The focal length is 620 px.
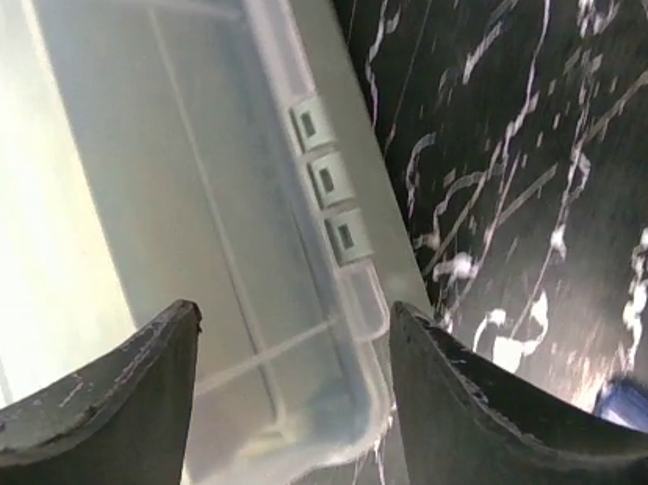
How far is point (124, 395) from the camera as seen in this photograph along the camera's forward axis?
0.089 m

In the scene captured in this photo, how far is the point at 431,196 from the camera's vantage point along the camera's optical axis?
1.002 ft

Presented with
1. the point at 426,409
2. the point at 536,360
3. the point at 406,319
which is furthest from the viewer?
the point at 536,360

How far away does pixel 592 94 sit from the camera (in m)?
0.266

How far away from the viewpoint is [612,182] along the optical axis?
0.875ft

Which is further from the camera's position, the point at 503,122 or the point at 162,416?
the point at 503,122

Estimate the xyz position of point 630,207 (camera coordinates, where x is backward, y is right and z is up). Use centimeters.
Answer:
(-26.5, 13.0, 1.5)

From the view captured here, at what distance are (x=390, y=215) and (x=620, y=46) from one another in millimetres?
123

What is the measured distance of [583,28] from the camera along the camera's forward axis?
0.264 metres

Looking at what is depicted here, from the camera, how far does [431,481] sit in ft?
0.352

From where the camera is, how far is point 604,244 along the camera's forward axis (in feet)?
0.891

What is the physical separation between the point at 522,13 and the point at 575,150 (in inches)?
2.59

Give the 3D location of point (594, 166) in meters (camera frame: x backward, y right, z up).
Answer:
(-0.269, 0.117, 0.033)

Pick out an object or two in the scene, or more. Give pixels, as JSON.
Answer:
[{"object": "toolbox", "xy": [110, 138]}]

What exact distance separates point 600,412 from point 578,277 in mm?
61

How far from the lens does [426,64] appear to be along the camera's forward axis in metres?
0.297

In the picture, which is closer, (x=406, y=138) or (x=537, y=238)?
(x=537, y=238)

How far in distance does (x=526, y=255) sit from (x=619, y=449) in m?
0.232
